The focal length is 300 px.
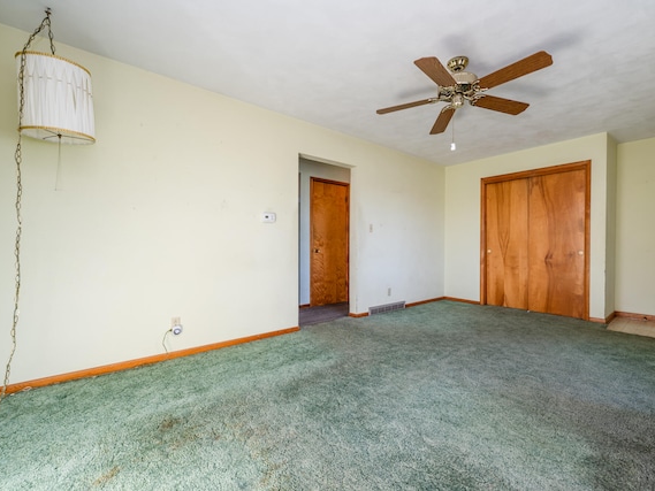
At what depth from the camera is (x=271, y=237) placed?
3.54 meters

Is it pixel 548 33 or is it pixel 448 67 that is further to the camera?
pixel 448 67

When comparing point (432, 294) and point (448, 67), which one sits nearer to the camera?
point (448, 67)

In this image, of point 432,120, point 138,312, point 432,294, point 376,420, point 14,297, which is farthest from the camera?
point 432,294

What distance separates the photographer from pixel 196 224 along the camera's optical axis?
119 inches

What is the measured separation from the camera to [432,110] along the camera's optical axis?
10.7 feet

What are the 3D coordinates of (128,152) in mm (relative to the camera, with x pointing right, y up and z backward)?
(-1712, 806, -2684)

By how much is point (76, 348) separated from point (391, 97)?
11.7 ft

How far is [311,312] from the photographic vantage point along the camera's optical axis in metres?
4.80

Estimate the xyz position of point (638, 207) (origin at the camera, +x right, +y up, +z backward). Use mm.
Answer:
(4455, 543, -4072)

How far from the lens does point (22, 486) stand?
55.1 inches

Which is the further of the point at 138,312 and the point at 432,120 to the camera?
the point at 432,120

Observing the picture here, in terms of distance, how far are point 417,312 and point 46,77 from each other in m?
4.64

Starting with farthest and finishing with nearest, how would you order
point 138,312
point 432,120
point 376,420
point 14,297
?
1. point 432,120
2. point 138,312
3. point 14,297
4. point 376,420

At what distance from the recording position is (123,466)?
1.50 m

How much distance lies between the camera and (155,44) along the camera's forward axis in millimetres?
2378

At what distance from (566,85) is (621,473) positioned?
305 centimetres

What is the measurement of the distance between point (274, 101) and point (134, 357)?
2805 mm

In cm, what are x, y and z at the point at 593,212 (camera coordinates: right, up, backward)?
(369, 46, -397)

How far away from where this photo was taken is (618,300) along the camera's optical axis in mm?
4272

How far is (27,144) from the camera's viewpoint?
2.33 metres

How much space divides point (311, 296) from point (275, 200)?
2.20m

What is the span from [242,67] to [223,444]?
280 centimetres
